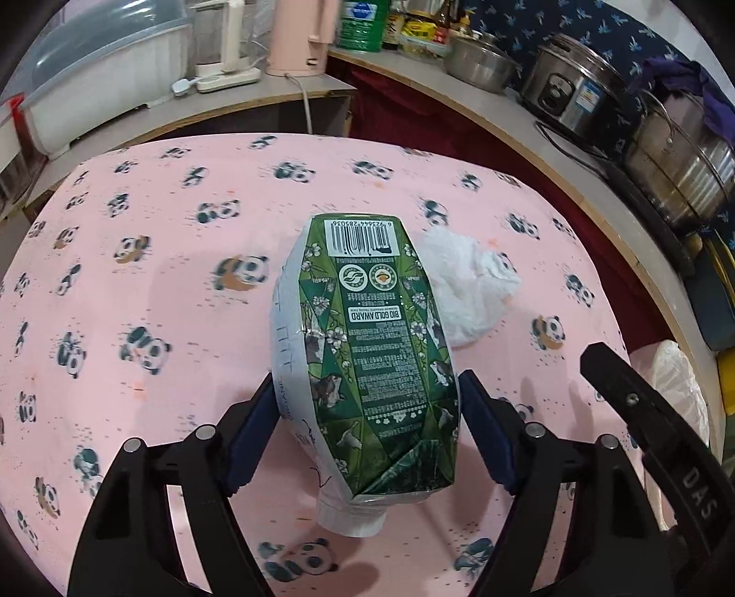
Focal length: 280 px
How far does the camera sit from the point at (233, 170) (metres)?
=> 0.216 metres
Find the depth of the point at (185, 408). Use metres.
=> 0.113 metres
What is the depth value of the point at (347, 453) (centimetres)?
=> 8.3 centimetres
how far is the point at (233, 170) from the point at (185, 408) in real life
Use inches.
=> 7.9 inches
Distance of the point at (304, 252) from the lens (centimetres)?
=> 11.1 centimetres
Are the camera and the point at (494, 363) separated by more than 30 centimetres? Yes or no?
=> no
